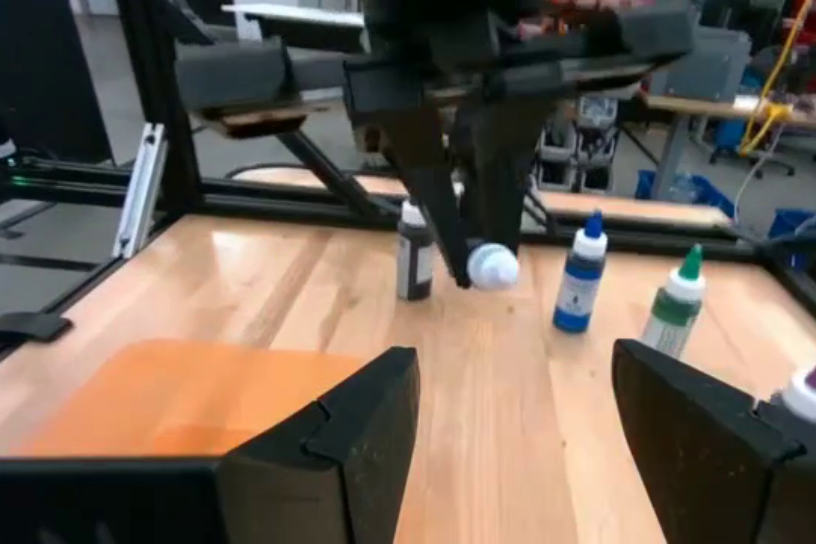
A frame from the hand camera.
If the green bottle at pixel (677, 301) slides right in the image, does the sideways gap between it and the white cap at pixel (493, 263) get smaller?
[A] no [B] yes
[A] no

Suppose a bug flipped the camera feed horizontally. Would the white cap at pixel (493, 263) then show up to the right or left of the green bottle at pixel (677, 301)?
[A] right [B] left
[A] right

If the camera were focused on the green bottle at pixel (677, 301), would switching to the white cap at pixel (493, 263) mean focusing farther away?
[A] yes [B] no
[B] no

